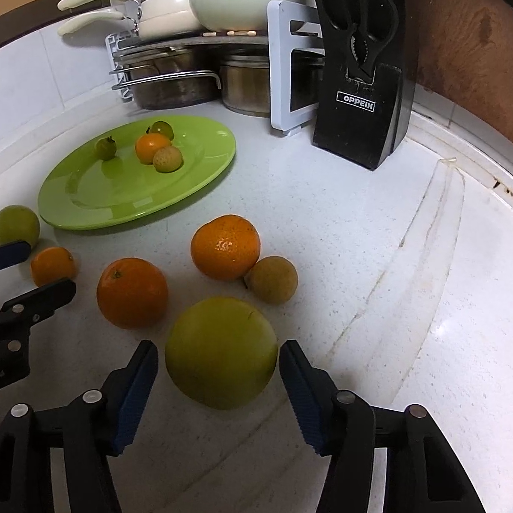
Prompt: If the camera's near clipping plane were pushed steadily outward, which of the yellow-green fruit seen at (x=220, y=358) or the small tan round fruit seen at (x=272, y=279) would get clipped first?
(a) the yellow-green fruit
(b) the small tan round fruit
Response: (a) the yellow-green fruit

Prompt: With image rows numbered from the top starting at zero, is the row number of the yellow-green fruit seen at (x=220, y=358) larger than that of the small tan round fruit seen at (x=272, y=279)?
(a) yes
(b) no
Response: (a) yes

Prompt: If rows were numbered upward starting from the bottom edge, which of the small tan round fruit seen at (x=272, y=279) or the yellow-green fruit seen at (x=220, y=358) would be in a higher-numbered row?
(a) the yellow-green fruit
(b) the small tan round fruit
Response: (b) the small tan round fruit

